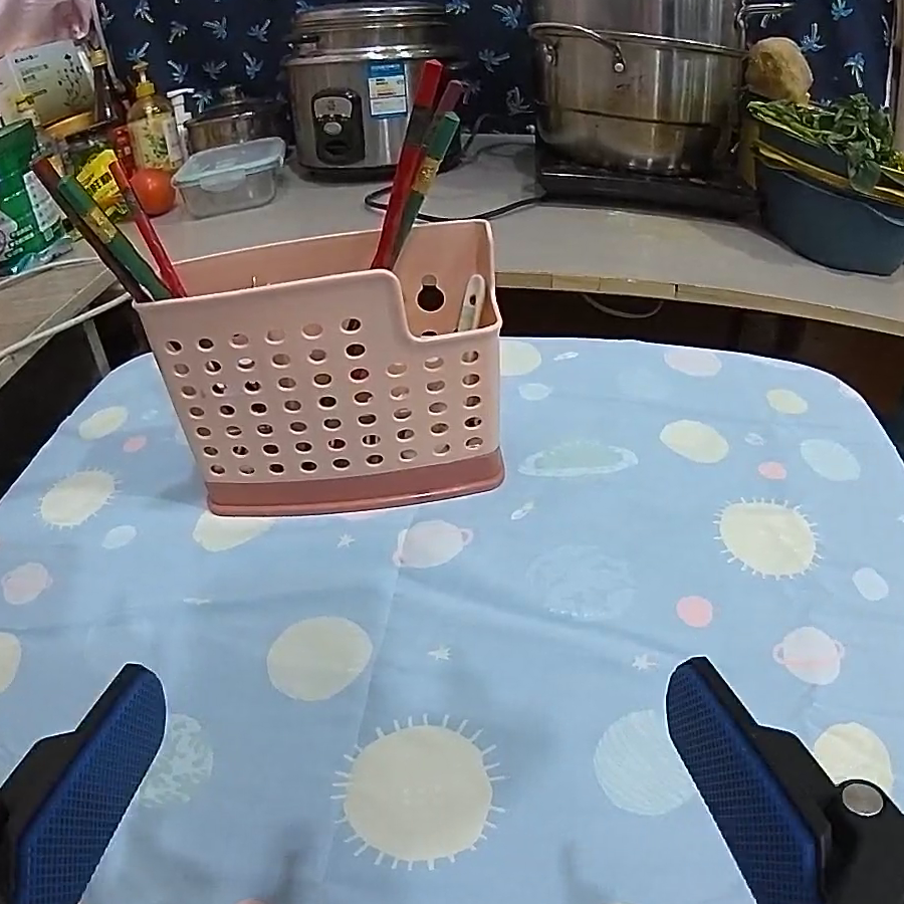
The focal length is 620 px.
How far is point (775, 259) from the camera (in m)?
0.568
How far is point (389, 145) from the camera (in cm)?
74.5
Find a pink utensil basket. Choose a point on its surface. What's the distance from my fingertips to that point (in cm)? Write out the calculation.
Where the fingertips would meet: pixel (421, 668), depth ≈ 12.9 cm
Pink utensil basket: pixel (325, 382), depth ≈ 31.8 cm
Forward = object depth - fingertip depth = 31.8 - 12.9 = 18.9 cm
Right of the fingertips ≈ -4.8 cm
Down from the fingertips ≈ -9.6 cm
Straight-line distance = √(forward² + right² + down²) = √(18.9² + (-4.8)² + (-9.6)²) = 21.7 cm
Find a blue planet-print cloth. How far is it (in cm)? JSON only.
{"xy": [415, 867], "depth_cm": 21.7}
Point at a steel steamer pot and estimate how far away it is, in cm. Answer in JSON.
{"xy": [639, 10], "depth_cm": 49.1}
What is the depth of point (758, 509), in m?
0.338
